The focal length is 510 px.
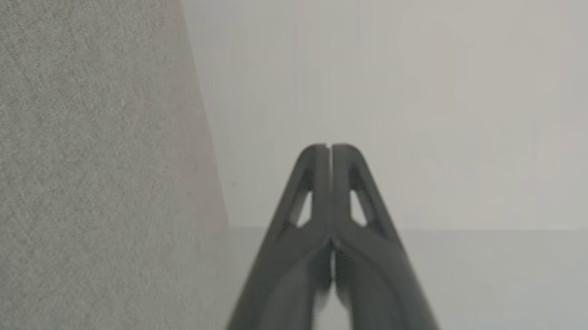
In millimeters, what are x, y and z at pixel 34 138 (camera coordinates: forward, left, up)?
(210, 103, 11)

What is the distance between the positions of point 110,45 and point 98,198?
0.078 metres

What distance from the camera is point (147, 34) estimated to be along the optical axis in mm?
310

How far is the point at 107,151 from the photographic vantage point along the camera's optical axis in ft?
0.877

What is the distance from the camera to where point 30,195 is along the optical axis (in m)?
0.211

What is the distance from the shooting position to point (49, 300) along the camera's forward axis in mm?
228

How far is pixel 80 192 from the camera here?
24.3 cm

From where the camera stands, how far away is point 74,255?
242mm

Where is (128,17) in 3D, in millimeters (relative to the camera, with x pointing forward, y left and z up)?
(284, 94, 84)

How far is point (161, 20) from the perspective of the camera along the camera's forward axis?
13.19 inches

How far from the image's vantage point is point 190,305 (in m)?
0.402

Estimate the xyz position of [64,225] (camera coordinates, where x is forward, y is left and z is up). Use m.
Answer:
(0.234, 0.099, -0.025)

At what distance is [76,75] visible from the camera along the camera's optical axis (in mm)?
235
